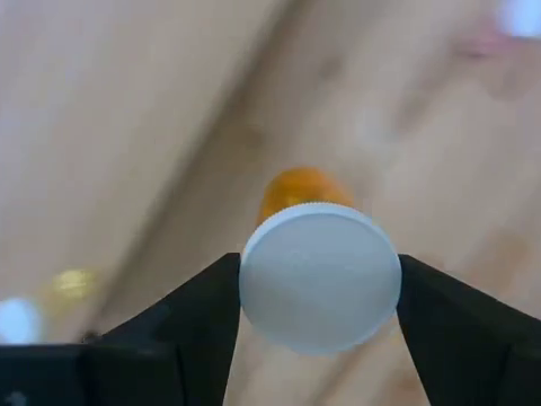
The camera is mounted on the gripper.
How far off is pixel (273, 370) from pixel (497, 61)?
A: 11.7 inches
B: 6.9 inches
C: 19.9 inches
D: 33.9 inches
A
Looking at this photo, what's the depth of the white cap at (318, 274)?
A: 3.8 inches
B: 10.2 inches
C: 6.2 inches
A
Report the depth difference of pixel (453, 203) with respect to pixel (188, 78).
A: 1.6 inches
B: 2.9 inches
A
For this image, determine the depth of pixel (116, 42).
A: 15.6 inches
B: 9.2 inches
B
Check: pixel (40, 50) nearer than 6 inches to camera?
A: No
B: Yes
A
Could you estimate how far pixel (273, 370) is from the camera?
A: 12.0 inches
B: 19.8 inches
A
